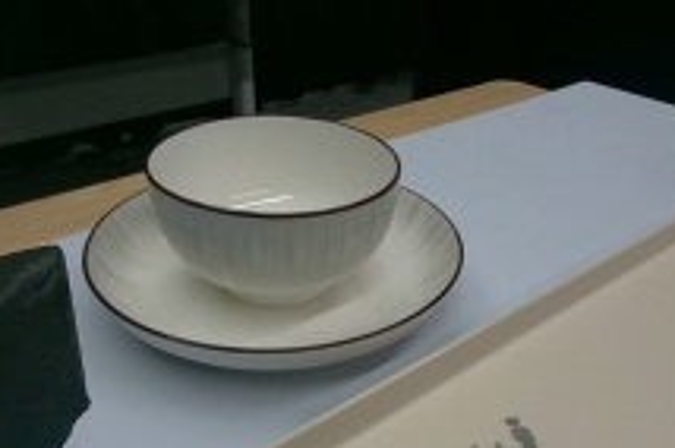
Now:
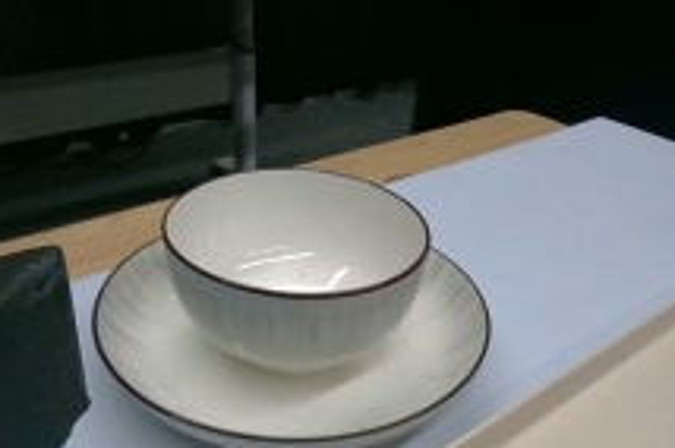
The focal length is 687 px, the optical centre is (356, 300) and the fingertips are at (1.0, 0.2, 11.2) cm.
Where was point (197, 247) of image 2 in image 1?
[180, 188]
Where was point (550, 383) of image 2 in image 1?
[519, 307]
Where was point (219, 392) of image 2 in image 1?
[205, 320]
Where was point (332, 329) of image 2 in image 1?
[306, 251]
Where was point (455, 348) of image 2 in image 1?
[431, 279]
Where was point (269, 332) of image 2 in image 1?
[247, 257]
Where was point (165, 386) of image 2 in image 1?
[155, 316]
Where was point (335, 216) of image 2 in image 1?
[309, 152]
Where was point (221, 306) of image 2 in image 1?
[201, 236]
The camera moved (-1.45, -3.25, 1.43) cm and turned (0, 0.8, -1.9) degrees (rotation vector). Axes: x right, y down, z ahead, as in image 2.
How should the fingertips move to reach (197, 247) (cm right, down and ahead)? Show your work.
In image 1: (180, 188)
Lens distortion: small
Corrected for the turn = (180, 188) rotated by (0, -0.8, 1.9) degrees = (174, 182)
Disparity in y = 182 - 247 = -65 px
Pixels from centre = 182 - 300 = -118 px
Depth = (focal length * move down - pixels from centre * move ahead) / disparity = (687 * (-3.25) - (-118) * 1.43) / (-65) = (-2232.75 - (-168.74)) / (-65) = -2064.01 / (-65) = 31.8 cm
Right of the camera = (x - centre x) * depth / focal length = (197 - 356) * 31.8 / 687 = -7.4 cm
Down from the camera = (y - centre y) * depth / focal length = (247 - 300) * 31.8 / 687 = -2.5 cm
From the fingertips = (right, down, depth) - fingertips = (-7.4, -2.5, 31.8) - (1.0, 0.2, 11.2) = (-8.4, -2.7, 20.6) cm
Would the fingertips close on that exact spot? no
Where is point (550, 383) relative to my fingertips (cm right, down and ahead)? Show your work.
In image 1: (519, 307)
Lens distortion: small
Corrected for the turn = (519, 307) rotated by (0, -0.8, 1.9) degrees = (509, 312)
Disparity in y = 312 - 383 = -71 px
Pixels from centre = 312 - 300 = 12 px
Depth = (focal length * move down - pixels from centre * move ahead) / disparity = (687 * (-3.25) - 12 * 1.43) / (-71) = (-2232.75 - 17.16) / (-71) = -2249.91 / (-71) = 31.7 cm
Right of the camera = (x - centre x) * depth / focal length = (550 - 356) * 31.7 / 687 = 9.0 cm
Down from the camera = (y - centre y) * depth / focal length = (383 - 300) * 31.7 / 687 = 3.8 cm
From the fingertips = (right, down, depth) - fingertips = (9.0, 3.8, 31.7) - (1.0, 0.2, 11.2) = (8.0, 3.6, 20.5) cm
Would the fingertips close on that exact spot? no
